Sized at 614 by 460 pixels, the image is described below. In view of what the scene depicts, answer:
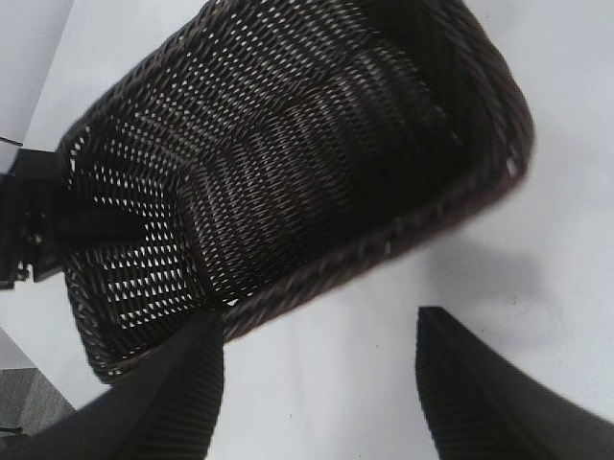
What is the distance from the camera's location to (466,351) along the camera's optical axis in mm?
93

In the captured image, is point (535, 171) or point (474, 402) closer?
point (474, 402)

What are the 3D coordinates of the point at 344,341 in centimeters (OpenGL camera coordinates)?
(2.5, -8.8, -35.4)

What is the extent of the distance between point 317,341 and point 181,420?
0.277 meters

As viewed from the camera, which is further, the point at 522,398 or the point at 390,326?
the point at 390,326

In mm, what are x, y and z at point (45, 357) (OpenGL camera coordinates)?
(-274, -144, -514)

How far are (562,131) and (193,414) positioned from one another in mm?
300

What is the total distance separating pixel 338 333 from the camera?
0.358m

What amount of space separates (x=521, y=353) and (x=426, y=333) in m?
0.218

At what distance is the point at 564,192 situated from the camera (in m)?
0.307

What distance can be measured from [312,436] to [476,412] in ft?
0.964

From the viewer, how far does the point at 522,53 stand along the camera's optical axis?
343 millimetres

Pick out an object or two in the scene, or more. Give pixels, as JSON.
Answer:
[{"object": "basket", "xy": [499, 115]}]

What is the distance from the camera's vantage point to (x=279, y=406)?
1.202 ft

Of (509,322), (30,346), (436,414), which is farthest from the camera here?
(30,346)

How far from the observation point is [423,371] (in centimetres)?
11.5

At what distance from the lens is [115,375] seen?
1.073 ft

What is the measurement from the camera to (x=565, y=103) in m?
0.320
